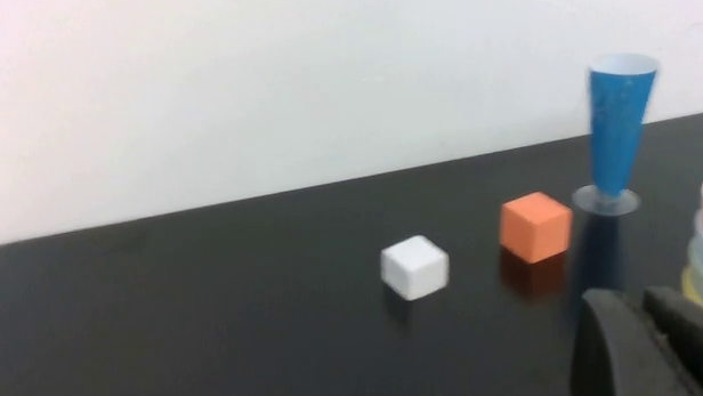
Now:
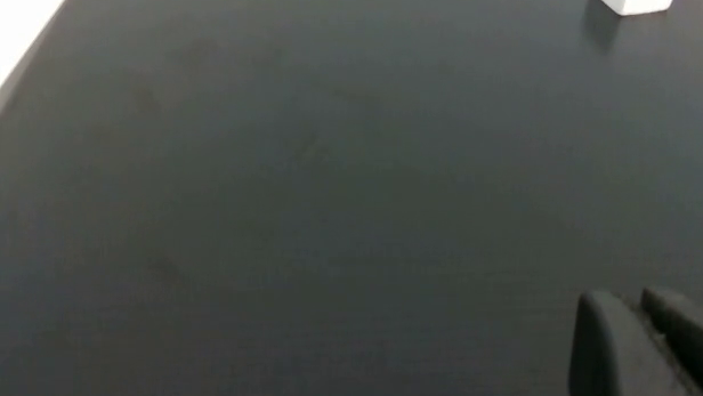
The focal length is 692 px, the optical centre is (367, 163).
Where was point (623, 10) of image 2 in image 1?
[410, 297]
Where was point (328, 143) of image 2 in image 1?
out of view
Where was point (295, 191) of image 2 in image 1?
out of view
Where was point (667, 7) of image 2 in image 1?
[443, 285]
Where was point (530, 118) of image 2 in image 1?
out of view
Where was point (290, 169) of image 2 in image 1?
out of view
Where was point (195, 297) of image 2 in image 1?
out of view
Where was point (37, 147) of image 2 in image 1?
out of view
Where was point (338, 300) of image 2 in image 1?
out of view
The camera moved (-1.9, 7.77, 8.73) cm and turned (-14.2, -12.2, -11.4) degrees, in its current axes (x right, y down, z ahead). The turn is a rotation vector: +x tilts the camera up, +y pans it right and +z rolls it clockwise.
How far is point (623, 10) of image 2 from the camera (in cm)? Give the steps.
Match in image 1: (410, 297)
Lens distortion: small
With the camera's turn undone = (410, 297) rotated by (14.2, 12.2, 11.4) degrees = (549, 147)
Shift in y = 147 - 10 = 137 px
Pixels from centre = 147 - 163 = -16 px
Depth = (focal length × move down - pixels from centre × move ahead) / shift = (692 × 7.77 - (-16) × 8.73) / 137 = (5376.84 - (-139.68)) / 137 = 5516.52 / 137 = 40.3 cm
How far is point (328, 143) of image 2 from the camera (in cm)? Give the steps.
Match in image 1: out of view, so can't triangulate
Depth ≈ 30.8 cm
